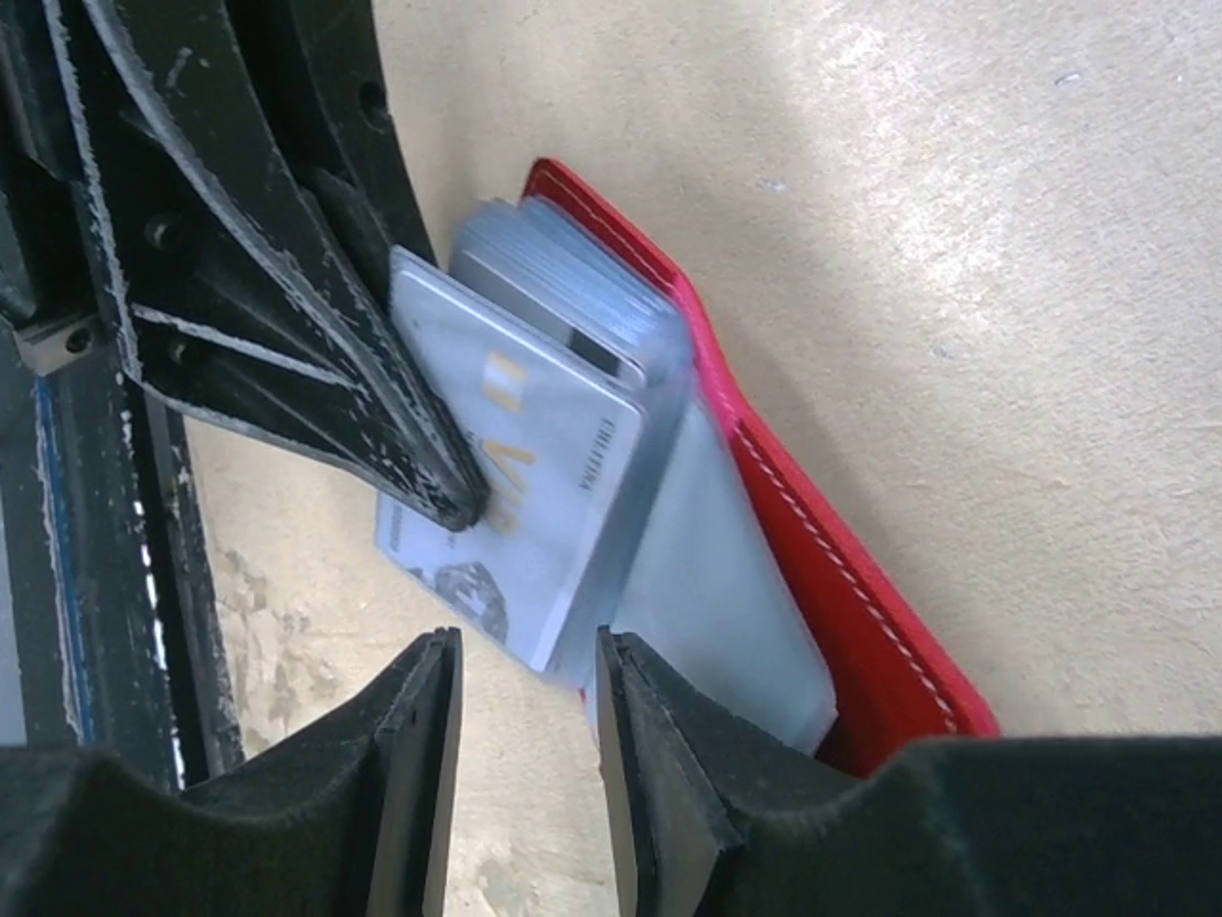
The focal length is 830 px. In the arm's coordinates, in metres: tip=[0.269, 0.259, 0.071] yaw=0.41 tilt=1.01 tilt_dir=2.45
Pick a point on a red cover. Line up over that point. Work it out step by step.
Red cover: pixel (909, 698)
Going straight down, the gripper lands at: (679, 644)
Gap right in the image: about 0.064 m
Gap up in the image: about 0.001 m
Image right, in the arm's axes = (cos(yaw), sin(yaw)) = (cos(0.41), sin(0.41)) = (0.917, 0.399)
Image up, in the arm's axes = (-sin(yaw), cos(yaw)) = (-0.399, 0.917)
Move = gap right * image right + gap up * image up = 0.064 * (0.917, 0.399) + 0.001 * (-0.399, 0.917) = (0.058, 0.026) m
Goal = tip + move = (0.269, 0.259) + (0.058, 0.026) = (0.327, 0.285) m
Distance to move = sqrt(0.058^2 + 0.026^2) = 0.064 m
Lined up before moving (within 0.02 m)? 0.064 >= 0.02, so no
